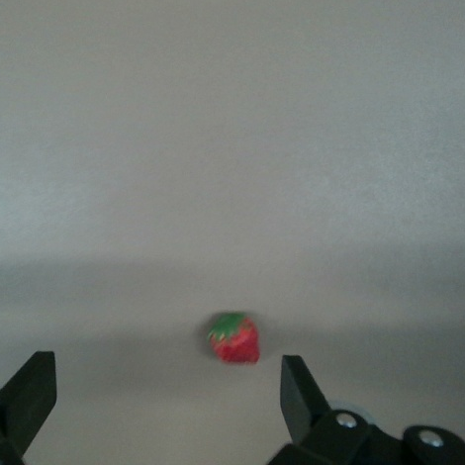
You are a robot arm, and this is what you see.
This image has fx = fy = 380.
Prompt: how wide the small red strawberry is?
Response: 31 millimetres.

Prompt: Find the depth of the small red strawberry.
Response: 237 millimetres.

